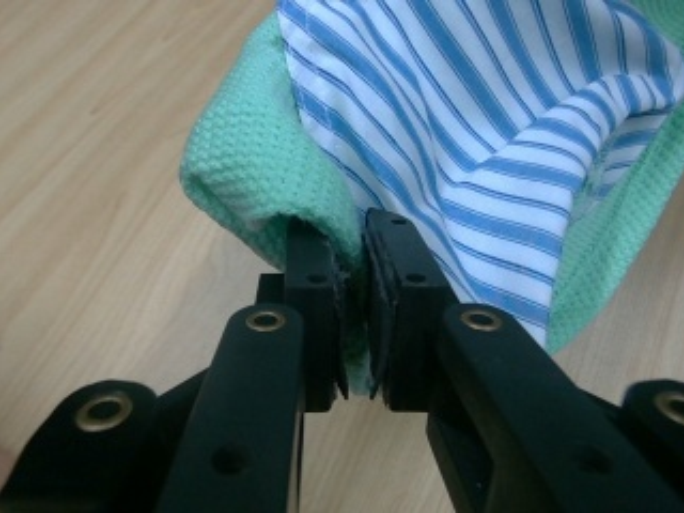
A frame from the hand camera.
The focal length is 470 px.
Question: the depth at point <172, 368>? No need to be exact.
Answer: Approx. 21 cm

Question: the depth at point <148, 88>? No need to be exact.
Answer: Approx. 30 cm

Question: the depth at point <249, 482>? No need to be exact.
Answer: Approx. 5 cm

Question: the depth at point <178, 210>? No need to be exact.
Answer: Approx. 25 cm

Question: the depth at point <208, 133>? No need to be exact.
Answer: Approx. 9 cm

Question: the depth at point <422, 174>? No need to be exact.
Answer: Approx. 12 cm

